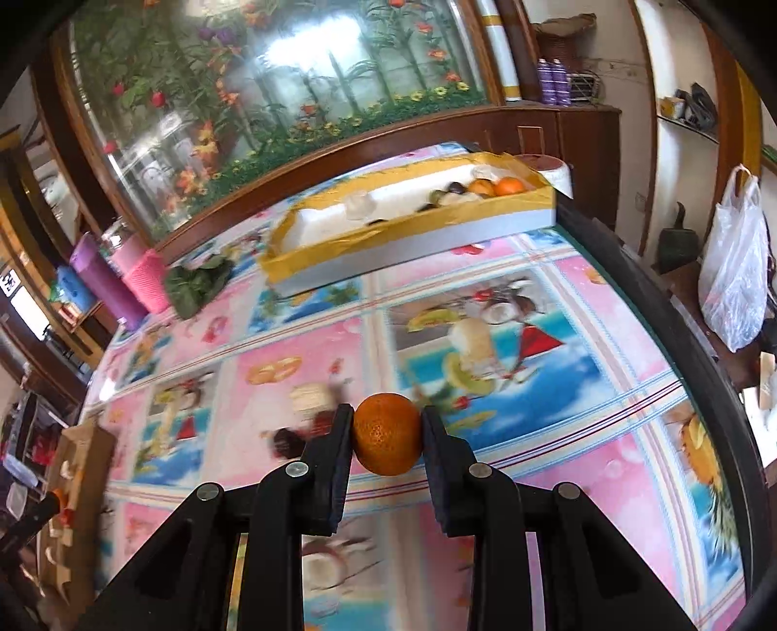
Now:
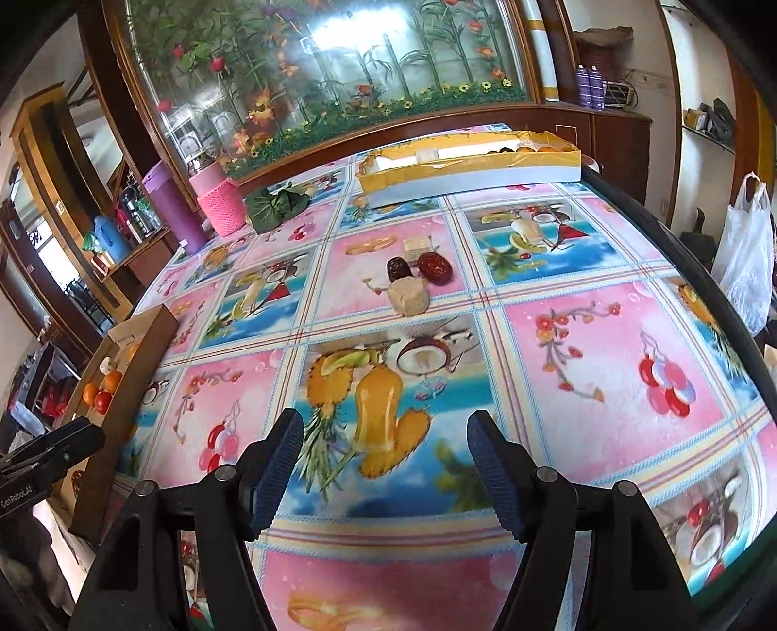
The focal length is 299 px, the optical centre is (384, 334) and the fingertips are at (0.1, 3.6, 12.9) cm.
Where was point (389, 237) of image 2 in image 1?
[293, 358]
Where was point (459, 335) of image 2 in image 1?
[357, 546]
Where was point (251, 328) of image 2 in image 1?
[167, 473]
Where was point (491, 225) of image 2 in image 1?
[422, 336]
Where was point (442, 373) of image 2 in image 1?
[336, 593]
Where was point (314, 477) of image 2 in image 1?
out of view
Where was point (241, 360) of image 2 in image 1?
[162, 514]
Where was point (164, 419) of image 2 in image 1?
[117, 555]
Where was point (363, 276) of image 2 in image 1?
[259, 428]
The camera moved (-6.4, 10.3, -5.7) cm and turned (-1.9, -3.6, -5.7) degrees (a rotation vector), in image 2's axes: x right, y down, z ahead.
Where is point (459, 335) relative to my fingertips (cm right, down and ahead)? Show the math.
Same point in image 1: (357, 546)
Lens distortion: too large to triangulate
Estimated depth ≈ 18.6 cm
Right of the camera = (x - centre x) * depth / focal length = (459 - 384) * 18.6 / 299 = 4.7 cm
Down from the camera = (y - centre y) * depth / focal length = (335 - 334) * 18.6 / 299 = 0.1 cm
Offset = (right, down, depth) - fingertips = (4.7, 0.1, 18.6) - (0.1, 3.6, 12.9) = (4.6, -3.5, 5.7) cm
Is that point where the fingertips would close? no
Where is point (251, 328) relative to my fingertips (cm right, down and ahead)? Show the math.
Same point in image 1: (167, 473)
Lens distortion: too large to triangulate
Estimated depth ≈ 26.0 cm
Right of the camera ≈ -12.4 cm
Down from the camera ≈ -0.6 cm
Offset = (right, down, depth) - fingertips = (-12.4, -0.6, 26.0) - (0.1, 3.6, 12.9) = (-12.5, -4.2, 13.1) cm
Is that point where the fingertips would close? no
